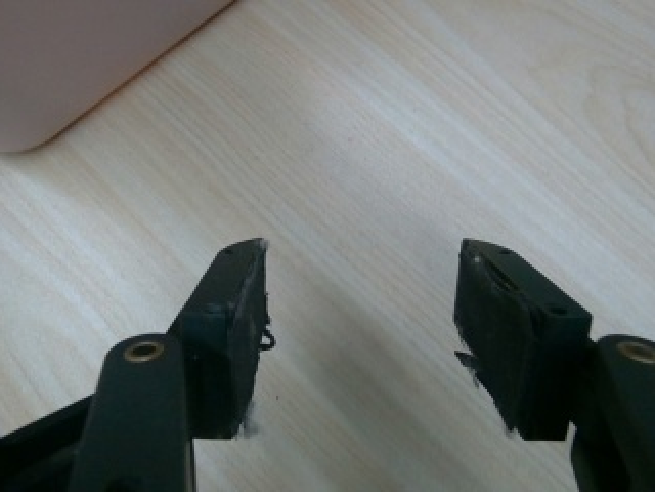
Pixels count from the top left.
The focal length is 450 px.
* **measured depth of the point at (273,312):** 13 cm
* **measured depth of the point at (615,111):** 15 cm
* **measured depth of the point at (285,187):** 14 cm
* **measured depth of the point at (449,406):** 13 cm
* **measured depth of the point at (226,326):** 7 cm
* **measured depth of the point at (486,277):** 9 cm
